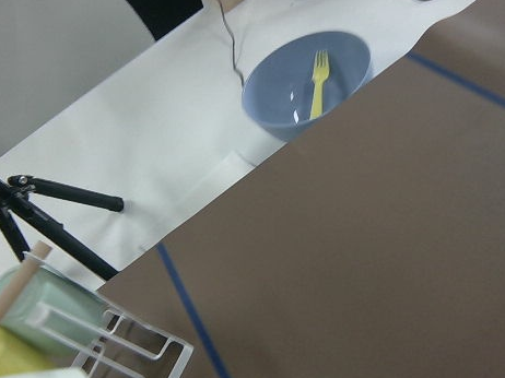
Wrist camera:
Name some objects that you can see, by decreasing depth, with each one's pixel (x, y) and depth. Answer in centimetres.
yellow fork: [321, 66]; 77.3 cm
blue bowl: [278, 94]; 77.2 cm

